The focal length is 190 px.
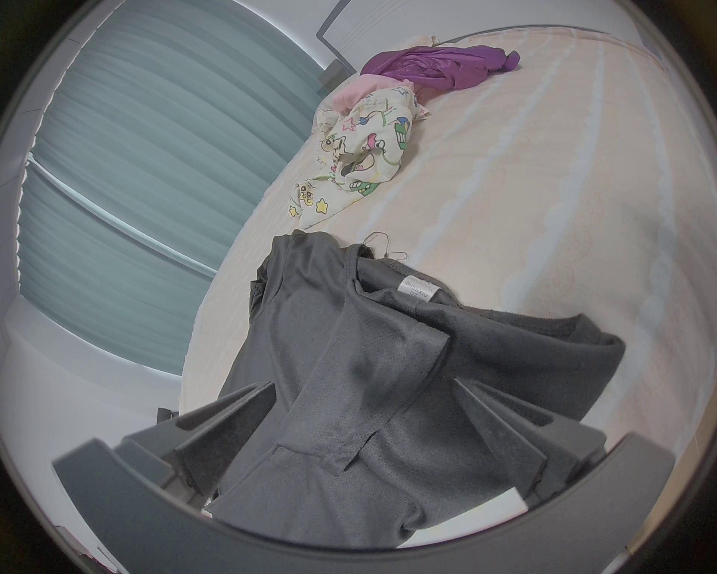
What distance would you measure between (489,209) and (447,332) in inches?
3.87

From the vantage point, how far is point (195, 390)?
0.500 meters

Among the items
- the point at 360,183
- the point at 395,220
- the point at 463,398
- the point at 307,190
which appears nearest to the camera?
the point at 463,398

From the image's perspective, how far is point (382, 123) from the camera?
0.606ft

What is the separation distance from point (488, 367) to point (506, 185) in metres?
0.134

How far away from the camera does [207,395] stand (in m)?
0.377

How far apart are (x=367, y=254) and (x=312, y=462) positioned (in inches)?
7.30

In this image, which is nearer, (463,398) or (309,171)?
(463,398)

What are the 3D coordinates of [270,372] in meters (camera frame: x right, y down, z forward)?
(-0.104, 0.101, 0.208)

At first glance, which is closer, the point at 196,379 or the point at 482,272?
the point at 482,272

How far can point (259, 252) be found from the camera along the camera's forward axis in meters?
0.475

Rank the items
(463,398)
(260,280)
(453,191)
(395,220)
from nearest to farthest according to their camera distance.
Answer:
(463,398)
(453,191)
(395,220)
(260,280)

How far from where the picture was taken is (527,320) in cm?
8.1

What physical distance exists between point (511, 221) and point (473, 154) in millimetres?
93

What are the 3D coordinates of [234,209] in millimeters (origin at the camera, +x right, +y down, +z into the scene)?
(-934, -586, 1247)

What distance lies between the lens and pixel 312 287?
215mm

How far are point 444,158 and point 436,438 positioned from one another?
0.782 ft

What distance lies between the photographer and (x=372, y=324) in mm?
131

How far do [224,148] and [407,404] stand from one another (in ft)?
5.428

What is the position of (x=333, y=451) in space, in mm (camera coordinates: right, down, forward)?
(-17, 116, 111)

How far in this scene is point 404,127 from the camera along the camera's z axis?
18.2 cm

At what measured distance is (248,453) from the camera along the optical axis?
0.178 m
